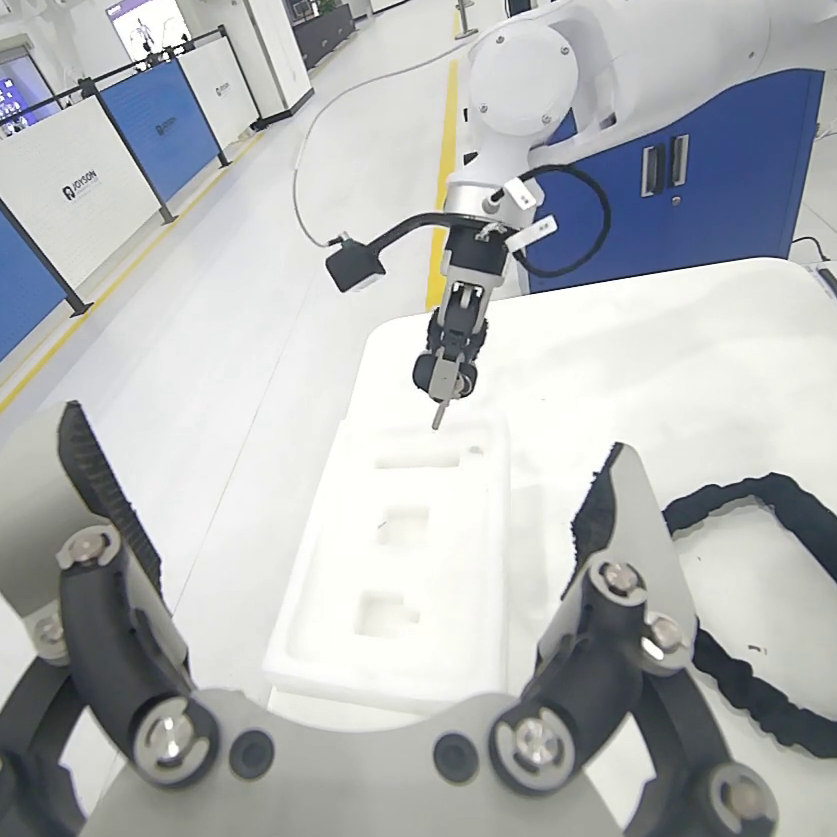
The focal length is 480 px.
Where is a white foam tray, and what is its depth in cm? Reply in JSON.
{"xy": [395, 599], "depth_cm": 42.5}
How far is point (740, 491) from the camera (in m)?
0.40
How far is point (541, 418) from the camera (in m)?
0.56
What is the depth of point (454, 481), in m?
0.49
